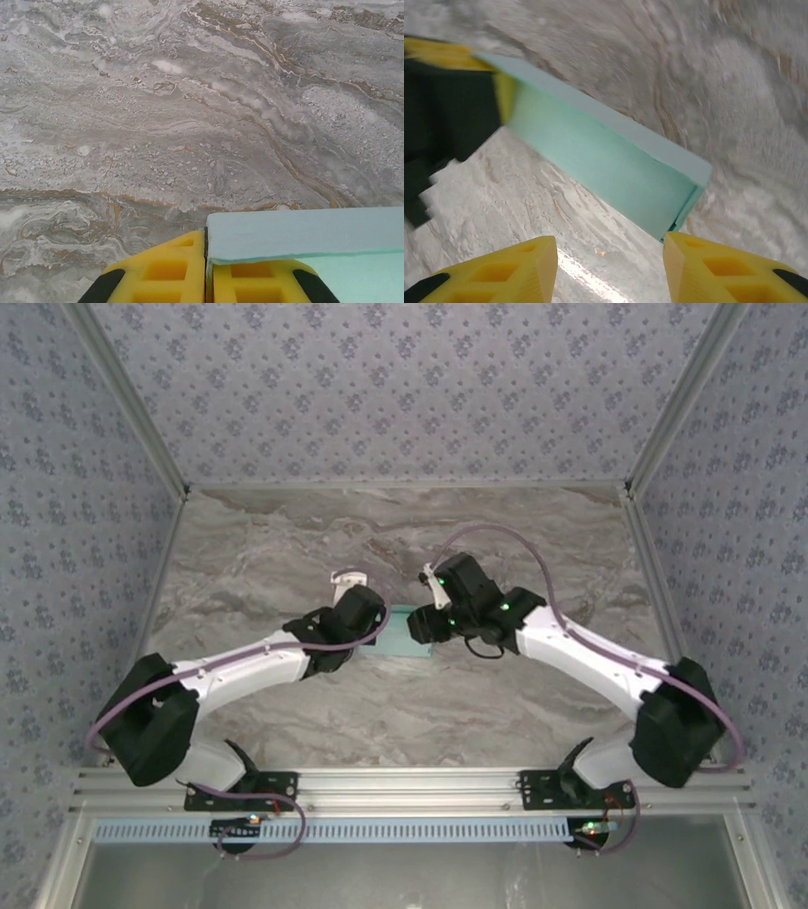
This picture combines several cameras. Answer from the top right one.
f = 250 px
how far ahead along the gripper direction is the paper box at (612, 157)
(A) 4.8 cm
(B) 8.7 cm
A
